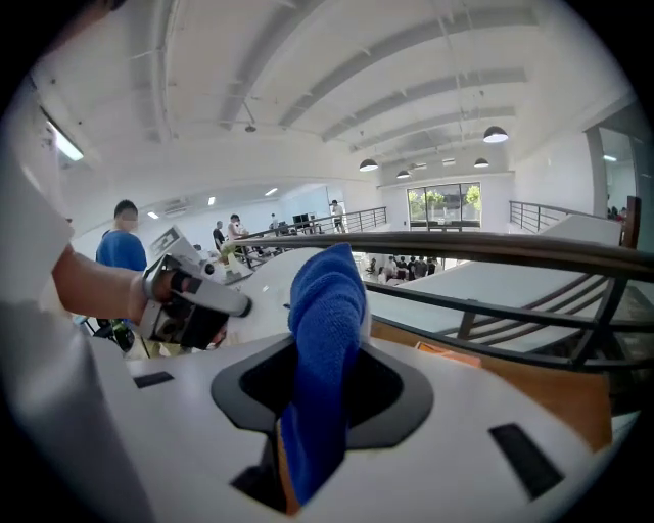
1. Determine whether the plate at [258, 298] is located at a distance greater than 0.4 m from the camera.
No.
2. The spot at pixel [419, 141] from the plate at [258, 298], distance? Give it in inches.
About 273.0 in.
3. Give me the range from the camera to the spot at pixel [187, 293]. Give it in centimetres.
About 13.3 cm.
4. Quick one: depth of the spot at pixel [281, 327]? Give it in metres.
About 0.135 m.
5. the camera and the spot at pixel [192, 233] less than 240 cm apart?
No.
